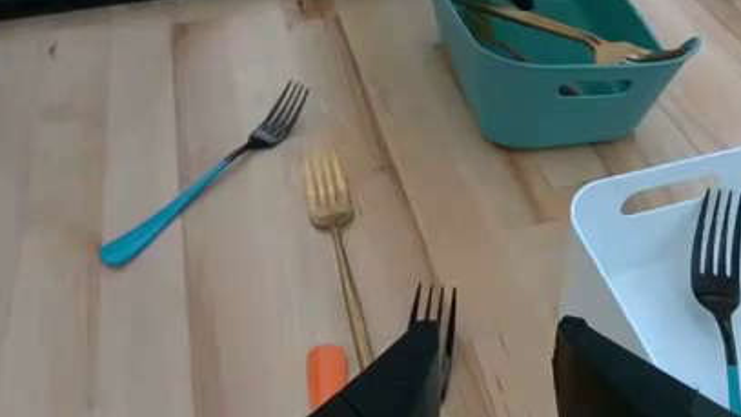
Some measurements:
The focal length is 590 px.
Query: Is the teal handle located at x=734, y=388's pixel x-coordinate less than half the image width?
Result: No.
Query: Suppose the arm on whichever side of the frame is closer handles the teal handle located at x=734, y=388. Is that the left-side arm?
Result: No.
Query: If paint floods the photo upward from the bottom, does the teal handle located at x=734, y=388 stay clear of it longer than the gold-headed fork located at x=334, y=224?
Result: No.
